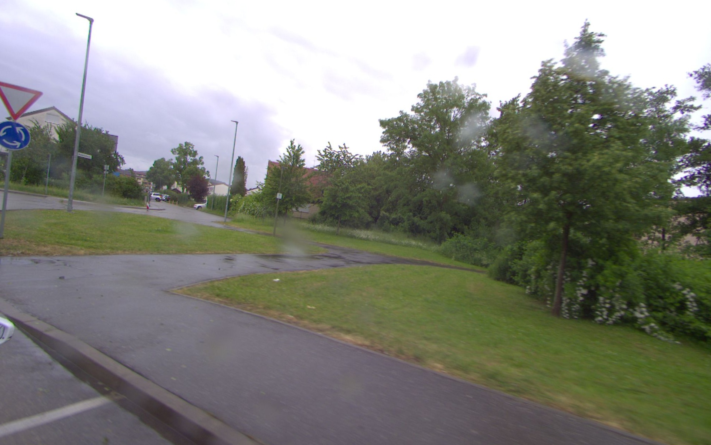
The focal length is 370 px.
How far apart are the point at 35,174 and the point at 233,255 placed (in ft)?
110

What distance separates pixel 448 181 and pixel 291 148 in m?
14.7

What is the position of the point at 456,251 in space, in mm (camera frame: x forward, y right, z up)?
(26219, 7149, -1295)

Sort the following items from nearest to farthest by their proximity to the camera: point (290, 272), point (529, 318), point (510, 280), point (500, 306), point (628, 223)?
1. point (628, 223)
2. point (529, 318)
3. point (500, 306)
4. point (290, 272)
5. point (510, 280)

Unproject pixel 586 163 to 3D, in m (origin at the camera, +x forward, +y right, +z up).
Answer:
(7.76, 4.88, 1.40)

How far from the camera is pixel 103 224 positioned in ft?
45.4

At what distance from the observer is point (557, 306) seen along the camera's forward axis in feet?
30.0

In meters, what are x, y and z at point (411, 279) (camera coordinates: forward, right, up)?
(11.92, 1.77, -1.46)

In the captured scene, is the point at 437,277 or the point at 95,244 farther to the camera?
the point at 437,277

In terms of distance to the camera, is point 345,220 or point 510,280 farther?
point 345,220

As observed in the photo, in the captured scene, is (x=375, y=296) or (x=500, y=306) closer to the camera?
(x=375, y=296)

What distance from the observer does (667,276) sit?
888 cm

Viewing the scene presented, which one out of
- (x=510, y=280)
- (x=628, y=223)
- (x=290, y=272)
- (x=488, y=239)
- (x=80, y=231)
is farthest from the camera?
(x=488, y=239)

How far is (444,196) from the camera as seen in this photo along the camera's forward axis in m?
37.0

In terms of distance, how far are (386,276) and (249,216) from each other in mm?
24842

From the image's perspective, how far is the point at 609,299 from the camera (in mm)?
8702

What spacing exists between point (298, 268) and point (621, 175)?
875 cm

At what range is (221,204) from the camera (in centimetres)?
5120

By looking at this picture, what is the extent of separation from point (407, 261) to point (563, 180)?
13.0 meters

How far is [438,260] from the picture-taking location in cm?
2349

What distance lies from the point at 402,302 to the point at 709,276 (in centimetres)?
785

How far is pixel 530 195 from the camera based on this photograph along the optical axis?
8.49 m

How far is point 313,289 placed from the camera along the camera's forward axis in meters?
7.62
